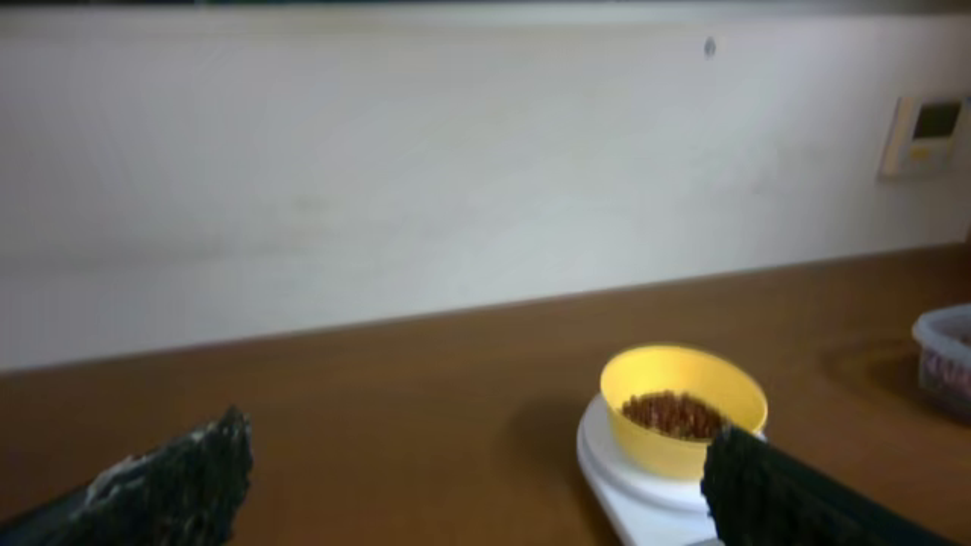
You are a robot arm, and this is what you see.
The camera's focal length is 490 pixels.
How far ahead, along the approach direction, is the pale-yellow bowl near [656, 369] from the gripper fingers? In millimetres, please.

278 millimetres.

Lateral shift needed to align the end effector with the pale-yellow bowl? In millimetres, please.

Right 148 millimetres.

